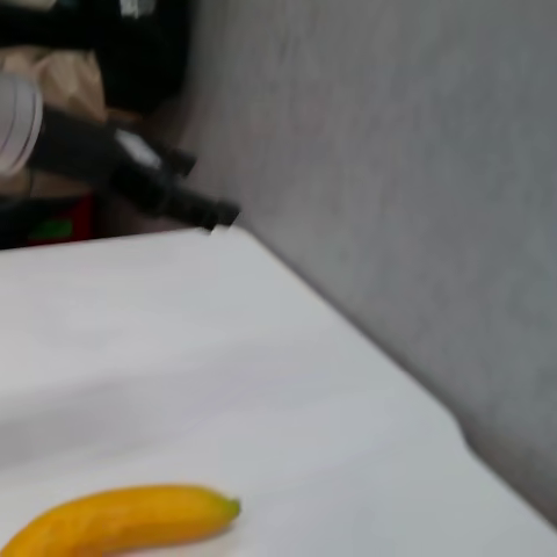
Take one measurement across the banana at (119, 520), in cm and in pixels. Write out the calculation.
Real span ~ 15.8 cm
Opposite edges: (9, 539), (239, 501)
Apparent span = sqrt((239 - 9)**2 + (539 - 501)**2) = 233 px
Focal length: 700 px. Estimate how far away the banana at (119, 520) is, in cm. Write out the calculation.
Depth = focal length * real span / apparent span = 700 * 15.8 / 233 = 47.5 cm
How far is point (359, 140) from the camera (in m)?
0.77
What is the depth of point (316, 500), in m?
0.56
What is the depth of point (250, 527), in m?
0.52
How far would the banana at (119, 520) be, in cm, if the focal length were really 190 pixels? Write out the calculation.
Depth = focal length * real span / apparent span = 190 * 15.8 / 233 = 12.9 cm
